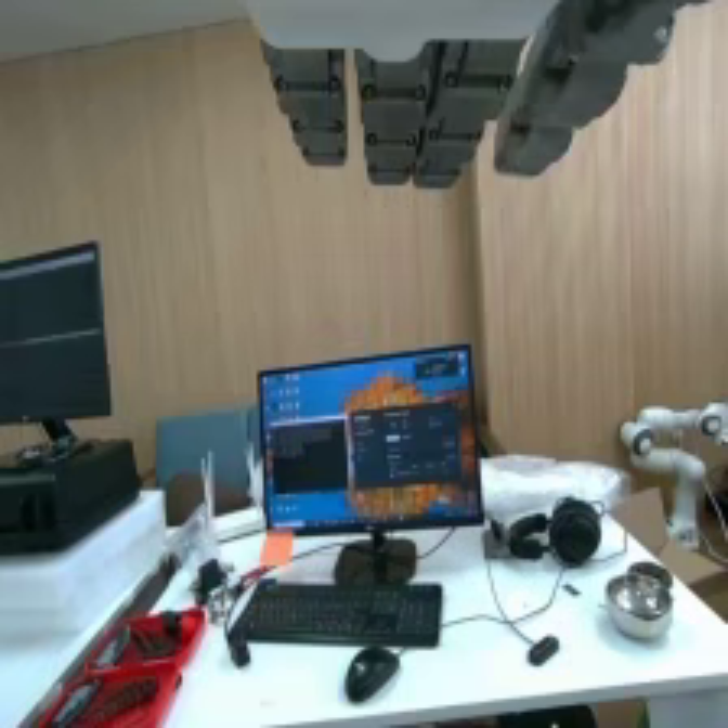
Ranking the monitor at (x=368, y=440) and pixel (x=225, y=128) by depth, the farther comes out as pixel (x=225, y=128).
From the viewpoint of this photo, pixel (x=60, y=268) is 3.6 ft away.
Relative to the camera, pixel (x=203, y=284) is deeper than pixel (x=560, y=554) by 5.8 ft.
By my estimate, pixel (x=261, y=138) is 8.9 ft from the camera.
Pixel (x=531, y=255) is at a depth of 8.1 ft.
The z-distance from the camera to pixel (x=193, y=144) is 8.9 ft.
